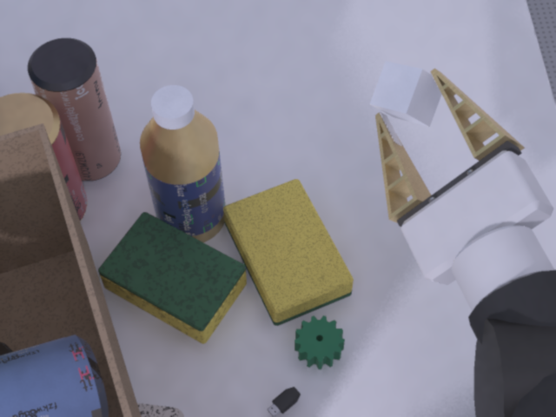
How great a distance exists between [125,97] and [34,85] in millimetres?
158

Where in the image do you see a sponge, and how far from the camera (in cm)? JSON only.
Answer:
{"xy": [287, 252], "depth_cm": 76.7}

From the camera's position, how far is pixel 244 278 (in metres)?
0.767

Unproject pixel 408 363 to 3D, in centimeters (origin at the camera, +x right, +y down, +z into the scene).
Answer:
(10.2, 12.1, 74.5)

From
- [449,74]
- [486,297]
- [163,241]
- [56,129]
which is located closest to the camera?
[486,297]

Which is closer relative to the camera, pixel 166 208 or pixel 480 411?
pixel 480 411

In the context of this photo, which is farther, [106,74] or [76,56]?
[106,74]

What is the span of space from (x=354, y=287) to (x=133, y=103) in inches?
10.66

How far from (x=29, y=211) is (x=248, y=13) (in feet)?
1.066

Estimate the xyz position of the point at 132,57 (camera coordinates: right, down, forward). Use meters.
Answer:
(-0.138, -0.143, 0.907)

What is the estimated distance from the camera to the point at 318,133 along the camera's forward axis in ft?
2.819

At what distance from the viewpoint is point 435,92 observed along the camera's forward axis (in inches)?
28.47

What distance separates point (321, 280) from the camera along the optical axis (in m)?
0.753

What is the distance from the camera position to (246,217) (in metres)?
0.784

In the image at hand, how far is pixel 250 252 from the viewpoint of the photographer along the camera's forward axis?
0.767 m

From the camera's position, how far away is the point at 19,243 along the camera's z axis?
2.488 feet

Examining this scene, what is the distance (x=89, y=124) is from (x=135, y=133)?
0.097m

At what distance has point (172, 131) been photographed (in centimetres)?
69.0

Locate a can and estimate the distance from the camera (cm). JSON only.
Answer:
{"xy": [77, 103], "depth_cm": 74.0}
